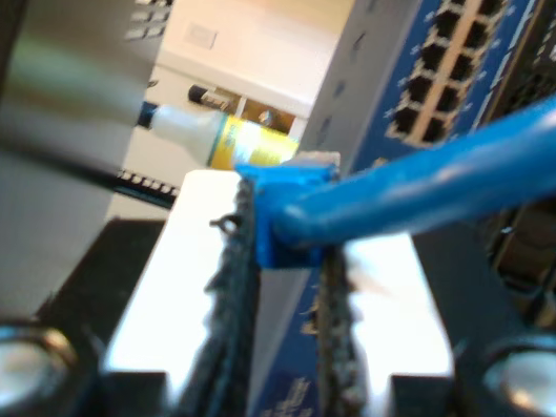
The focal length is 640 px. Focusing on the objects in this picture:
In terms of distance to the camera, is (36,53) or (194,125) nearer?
(36,53)

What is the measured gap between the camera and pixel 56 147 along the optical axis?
40.9cm

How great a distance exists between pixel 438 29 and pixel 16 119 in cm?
20.0

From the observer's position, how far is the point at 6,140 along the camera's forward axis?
0.308 metres

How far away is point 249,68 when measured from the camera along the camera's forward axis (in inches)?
128.60

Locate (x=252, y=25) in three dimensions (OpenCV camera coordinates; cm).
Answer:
(-12.2, -89.2, 312.7)

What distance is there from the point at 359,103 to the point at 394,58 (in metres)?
0.043

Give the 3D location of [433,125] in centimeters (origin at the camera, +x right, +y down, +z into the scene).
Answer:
(7.2, -3.9, 29.5)

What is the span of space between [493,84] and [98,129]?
1.103ft

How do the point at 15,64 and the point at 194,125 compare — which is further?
the point at 194,125

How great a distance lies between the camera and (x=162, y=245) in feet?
0.283

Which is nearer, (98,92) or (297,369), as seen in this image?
(297,369)

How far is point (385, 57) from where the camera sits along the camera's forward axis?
0.308 meters

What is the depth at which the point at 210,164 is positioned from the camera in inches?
33.28

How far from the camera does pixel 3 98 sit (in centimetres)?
28.2

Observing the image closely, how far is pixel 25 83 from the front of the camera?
0.995ft

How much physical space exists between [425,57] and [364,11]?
0.516 feet

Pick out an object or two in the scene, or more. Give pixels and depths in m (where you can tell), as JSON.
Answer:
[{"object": "yellow-labelled bottle", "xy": [225, 137], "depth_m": 0.835}, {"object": "cable", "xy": [477, 165]}]
